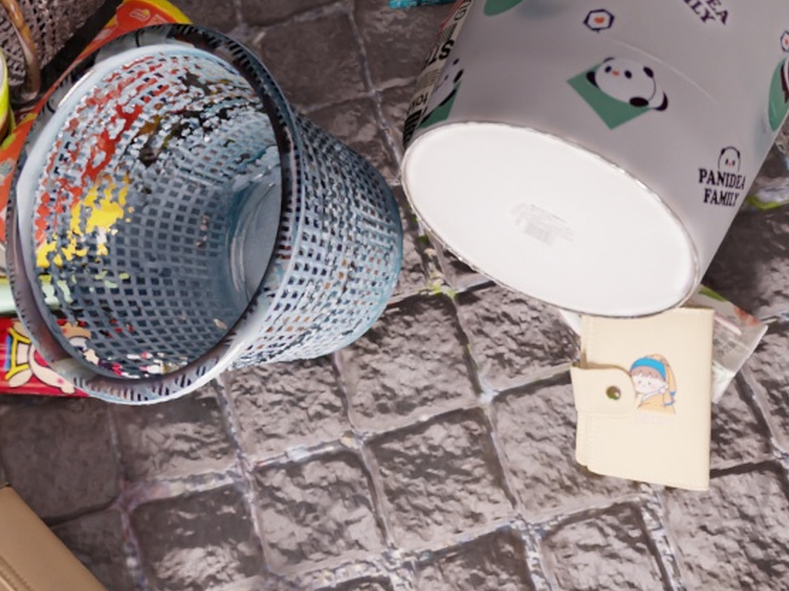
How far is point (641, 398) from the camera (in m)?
0.81
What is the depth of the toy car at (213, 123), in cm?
98.2
